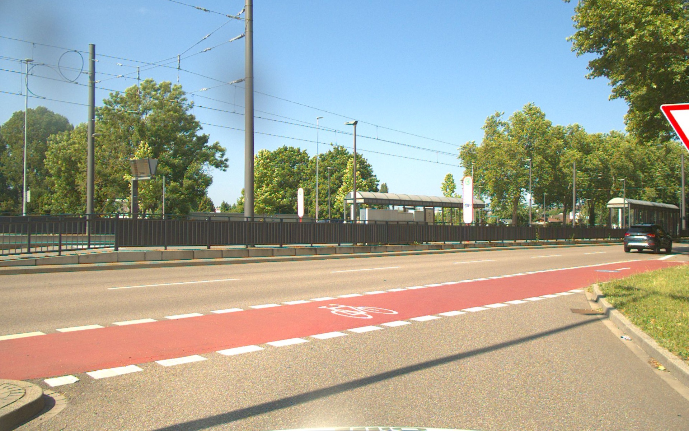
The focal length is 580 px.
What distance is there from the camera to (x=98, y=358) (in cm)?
605

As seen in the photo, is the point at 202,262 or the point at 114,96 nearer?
the point at 202,262

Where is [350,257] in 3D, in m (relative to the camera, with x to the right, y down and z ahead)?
(0.02, 1.56, 21.06)

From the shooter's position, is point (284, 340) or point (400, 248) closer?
point (284, 340)

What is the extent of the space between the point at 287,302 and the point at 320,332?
2.67 meters

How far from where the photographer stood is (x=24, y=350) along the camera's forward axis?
20.7 ft

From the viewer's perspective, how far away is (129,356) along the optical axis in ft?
20.3

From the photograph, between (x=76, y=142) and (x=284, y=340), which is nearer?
(x=284, y=340)

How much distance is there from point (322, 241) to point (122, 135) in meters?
47.7

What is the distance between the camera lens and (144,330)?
755 centimetres

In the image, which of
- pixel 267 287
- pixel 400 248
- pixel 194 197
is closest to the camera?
pixel 267 287

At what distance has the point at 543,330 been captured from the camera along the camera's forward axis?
324 inches

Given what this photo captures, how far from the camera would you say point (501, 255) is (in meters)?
27.1

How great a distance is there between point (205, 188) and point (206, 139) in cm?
637

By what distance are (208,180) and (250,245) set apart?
158 feet

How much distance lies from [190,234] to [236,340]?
33.9 feet

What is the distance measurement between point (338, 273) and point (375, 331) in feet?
26.2

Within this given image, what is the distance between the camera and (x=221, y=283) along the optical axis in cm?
1286

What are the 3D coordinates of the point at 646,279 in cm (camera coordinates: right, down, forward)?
(725, 158, 1419)

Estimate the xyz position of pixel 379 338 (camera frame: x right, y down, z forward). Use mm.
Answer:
(383, 1555, 7478)

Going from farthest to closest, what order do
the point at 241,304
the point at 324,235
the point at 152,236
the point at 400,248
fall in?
the point at 400,248, the point at 324,235, the point at 152,236, the point at 241,304

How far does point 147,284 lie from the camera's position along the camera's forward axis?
12.3 metres

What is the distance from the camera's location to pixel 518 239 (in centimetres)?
3241
